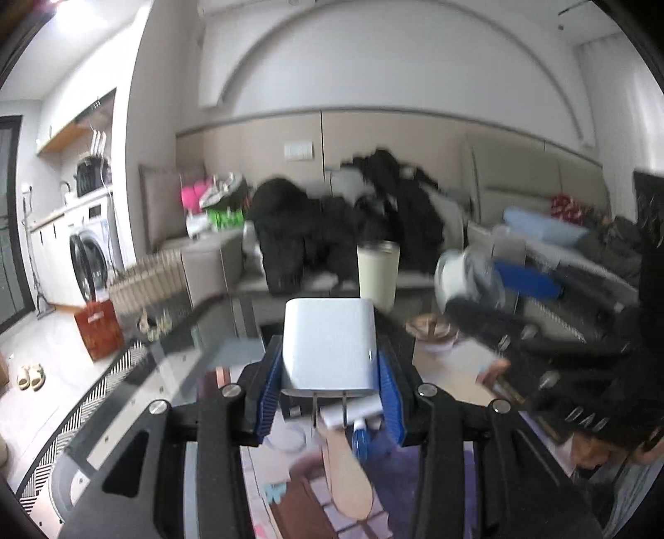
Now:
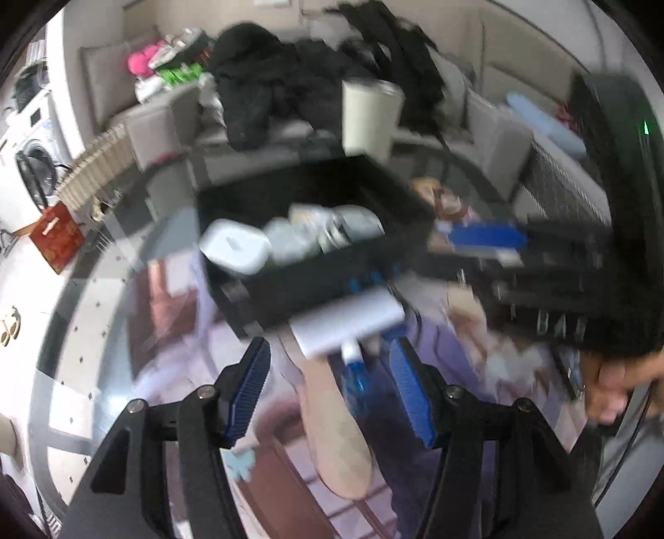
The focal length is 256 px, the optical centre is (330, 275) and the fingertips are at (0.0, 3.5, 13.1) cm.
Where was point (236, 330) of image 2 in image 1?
[284, 411]
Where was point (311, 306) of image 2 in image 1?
[334, 399]
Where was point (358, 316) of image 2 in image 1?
[365, 405]
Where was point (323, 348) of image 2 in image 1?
[341, 421]
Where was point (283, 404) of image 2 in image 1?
[311, 456]
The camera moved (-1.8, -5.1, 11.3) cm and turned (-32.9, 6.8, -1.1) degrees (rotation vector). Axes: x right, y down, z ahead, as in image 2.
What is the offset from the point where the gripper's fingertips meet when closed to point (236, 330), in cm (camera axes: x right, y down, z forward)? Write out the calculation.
Match in image 1: (284, 411)
Lens distortion: too large to triangulate
Estimated depth ≈ 17.5 cm
Right of the camera ≈ -6.8 cm
Down from the camera ≈ 4.0 cm
From the fingertips = (right, down, depth) - fingertips = (-6.8, 4.0, 17.5) - (0.0, 3.5, 13.1) = (-6.8, 0.5, 4.4) cm
Between the fingers? no
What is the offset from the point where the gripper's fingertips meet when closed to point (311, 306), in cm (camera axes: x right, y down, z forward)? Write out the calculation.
Match in image 1: (334, 399)
Lens distortion: too large to triangulate
Estimated depth ≈ 19.6 cm
Right of the camera = (x - centre x) * depth / focal length = (311 - 330) * 19.6 / 256 = -1.5 cm
Down from the camera = (y - centre y) * depth / focal length = (306 - 275) * 19.6 / 256 = 2.4 cm
From the fingertips = (right, down, depth) - fingertips = (-1.5, 2.4, 19.6) - (0.0, 3.5, 13.1) = (-1.5, -1.1, 6.5) cm
Between the fingers? no
